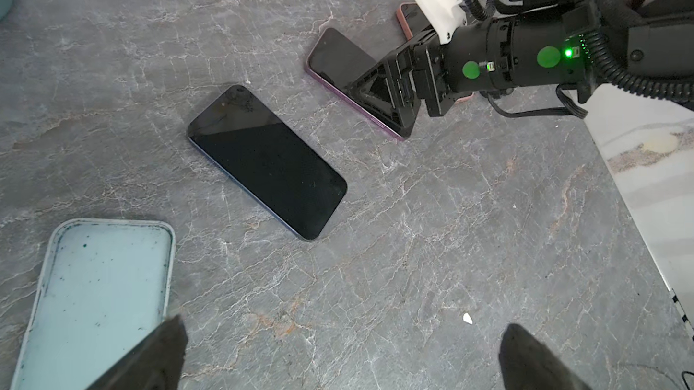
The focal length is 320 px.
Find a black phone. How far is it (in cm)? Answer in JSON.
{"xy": [237, 131], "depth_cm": 29.3}
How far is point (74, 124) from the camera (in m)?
0.25
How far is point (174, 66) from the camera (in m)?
0.30
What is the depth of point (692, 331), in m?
0.53
